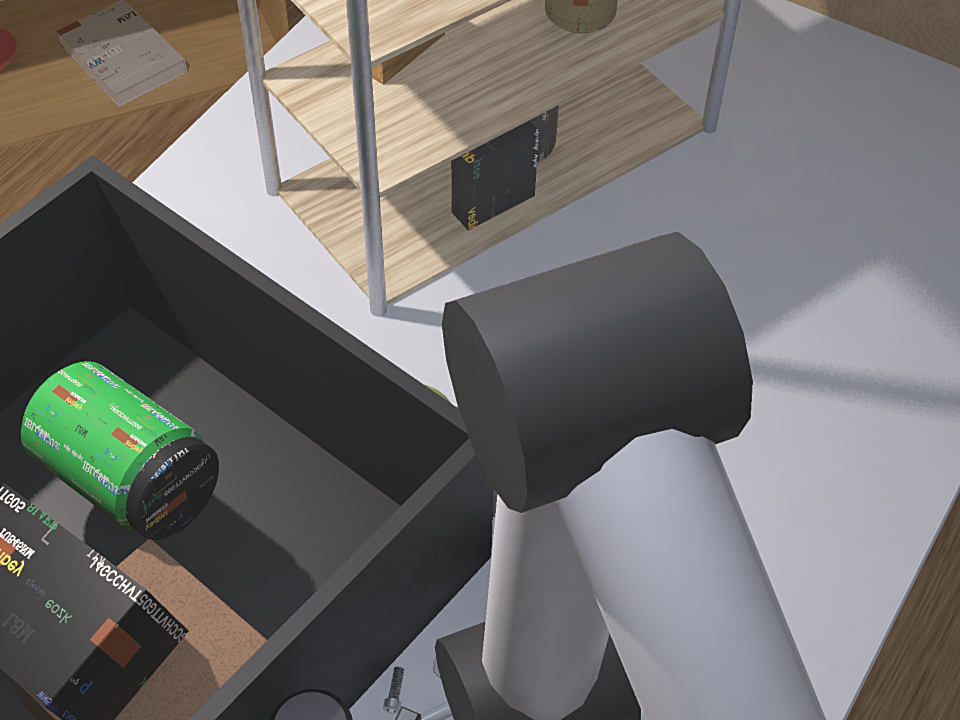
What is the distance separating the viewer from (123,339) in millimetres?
1247

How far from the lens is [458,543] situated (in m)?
1.054

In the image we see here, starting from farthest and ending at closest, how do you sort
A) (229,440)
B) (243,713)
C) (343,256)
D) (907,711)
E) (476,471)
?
(907,711), (343,256), (229,440), (476,471), (243,713)

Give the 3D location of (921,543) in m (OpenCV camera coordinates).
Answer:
(0.340, 0.141, 1.144)

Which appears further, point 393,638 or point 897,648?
point 897,648

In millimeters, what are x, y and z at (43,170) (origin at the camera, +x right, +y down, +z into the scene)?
(-667, -290, 2271)

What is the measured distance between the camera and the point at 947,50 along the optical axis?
1452 millimetres

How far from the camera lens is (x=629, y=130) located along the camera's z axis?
139.6 cm

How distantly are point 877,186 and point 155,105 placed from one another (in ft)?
4.402

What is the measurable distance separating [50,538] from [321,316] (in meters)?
0.238

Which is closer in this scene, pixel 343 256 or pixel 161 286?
pixel 161 286

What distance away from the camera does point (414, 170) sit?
1.176m

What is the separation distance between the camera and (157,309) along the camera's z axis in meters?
1.230

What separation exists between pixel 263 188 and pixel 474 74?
238 mm

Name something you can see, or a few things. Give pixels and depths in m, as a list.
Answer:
- bolt [394,692]: 1.057 m
- jar [120,450]: 1.028 m

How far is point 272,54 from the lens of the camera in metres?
1.460

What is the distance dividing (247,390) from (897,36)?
0.742m

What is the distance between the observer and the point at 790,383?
1232 millimetres
